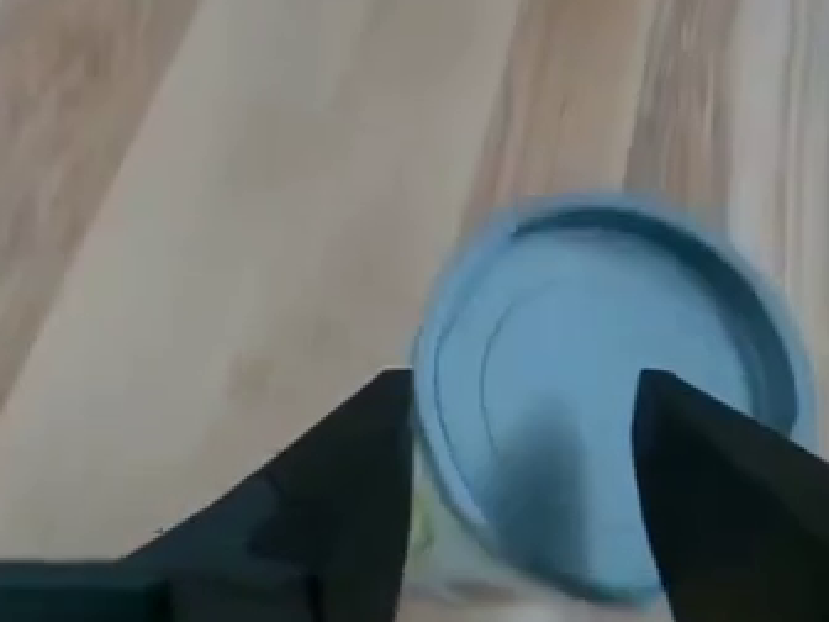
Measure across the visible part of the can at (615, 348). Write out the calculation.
True size: about 6.1 cm
Edges: (609, 602), (619, 195)
Size in the image = sqrt((619 - 609)^2 + (602 - 195)^2) = 407 px
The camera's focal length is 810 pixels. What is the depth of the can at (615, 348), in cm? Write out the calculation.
Distance = focal length * true size / size in the image = 810 * 6.1 / 407 = 12.1 cm
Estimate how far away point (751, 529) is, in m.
0.073
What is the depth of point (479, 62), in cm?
23.2
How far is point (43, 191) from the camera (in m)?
0.190
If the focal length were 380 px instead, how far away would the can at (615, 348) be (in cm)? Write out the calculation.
Distance = focal length * true size / size in the image = 380 * 6.1 / 407 = 5.7 cm
